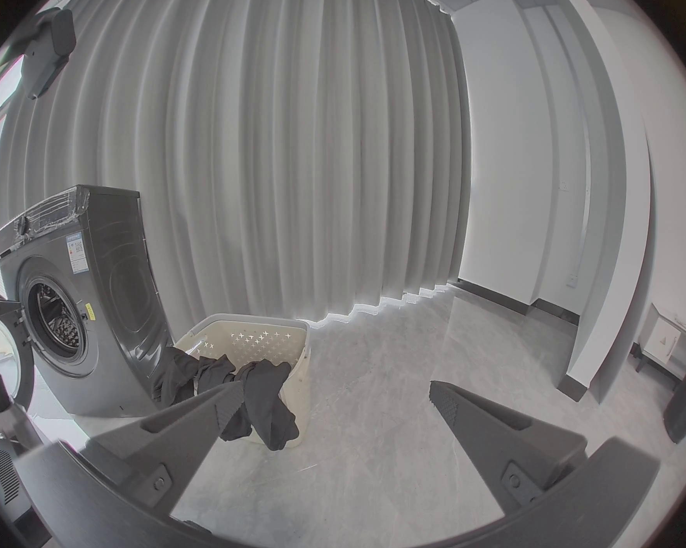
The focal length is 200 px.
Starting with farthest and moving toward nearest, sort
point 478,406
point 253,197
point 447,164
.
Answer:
point 447,164 → point 253,197 → point 478,406

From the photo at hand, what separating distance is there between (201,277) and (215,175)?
48.7 centimetres

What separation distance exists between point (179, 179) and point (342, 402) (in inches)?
45.22

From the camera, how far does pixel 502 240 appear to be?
1.42 meters

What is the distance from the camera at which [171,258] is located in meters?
0.77

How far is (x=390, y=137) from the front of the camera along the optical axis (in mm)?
1079

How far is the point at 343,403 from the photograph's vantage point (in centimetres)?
68.2

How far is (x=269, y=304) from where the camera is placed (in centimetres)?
107.0

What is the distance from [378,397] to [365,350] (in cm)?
30.5

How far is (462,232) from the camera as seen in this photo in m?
1.69

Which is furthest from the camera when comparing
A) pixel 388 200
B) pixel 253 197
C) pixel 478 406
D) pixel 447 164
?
pixel 447 164

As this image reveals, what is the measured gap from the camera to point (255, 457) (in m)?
0.45

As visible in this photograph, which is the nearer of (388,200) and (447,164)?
(388,200)

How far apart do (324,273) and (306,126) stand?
0.79 m

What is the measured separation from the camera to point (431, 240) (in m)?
1.51

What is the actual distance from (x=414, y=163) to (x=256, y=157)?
0.99m

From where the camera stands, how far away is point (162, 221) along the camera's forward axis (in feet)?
2.31

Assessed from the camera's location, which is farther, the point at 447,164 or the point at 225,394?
the point at 447,164

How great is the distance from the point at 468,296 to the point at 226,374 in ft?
6.23

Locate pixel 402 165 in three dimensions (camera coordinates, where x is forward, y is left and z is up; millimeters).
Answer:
(1198, -389, 707)

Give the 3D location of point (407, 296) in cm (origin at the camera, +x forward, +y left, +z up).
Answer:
(165.8, -55.1, -18.6)

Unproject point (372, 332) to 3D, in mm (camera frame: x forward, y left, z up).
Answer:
(1157, -175, -347)

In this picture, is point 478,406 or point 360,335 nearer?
point 478,406
